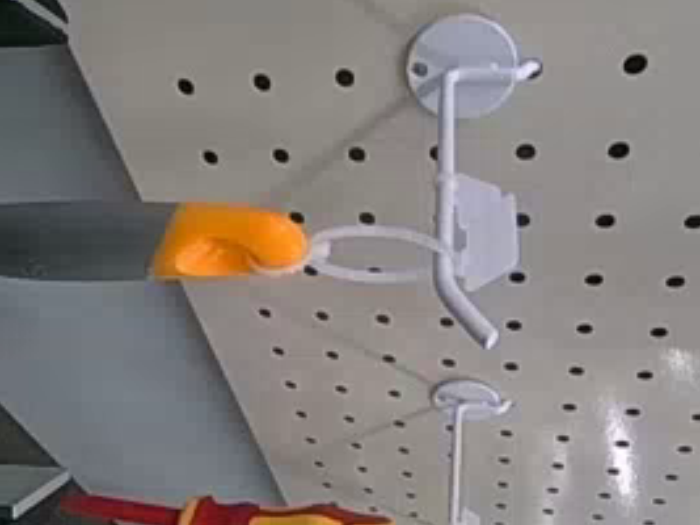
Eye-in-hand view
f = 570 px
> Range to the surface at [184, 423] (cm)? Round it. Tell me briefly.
The surface at [184, 423] is at a depth of 43 cm.
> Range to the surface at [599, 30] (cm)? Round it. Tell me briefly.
The surface at [599, 30] is at a depth of 16 cm.
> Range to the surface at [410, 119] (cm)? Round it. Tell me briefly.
The surface at [410, 119] is at a depth of 19 cm.
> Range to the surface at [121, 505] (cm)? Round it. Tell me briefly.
The surface at [121, 505] is at a depth of 27 cm.
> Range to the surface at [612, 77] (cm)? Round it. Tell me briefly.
The surface at [612, 77] is at a depth of 17 cm.
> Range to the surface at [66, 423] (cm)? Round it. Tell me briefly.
The surface at [66, 423] is at a depth of 48 cm.
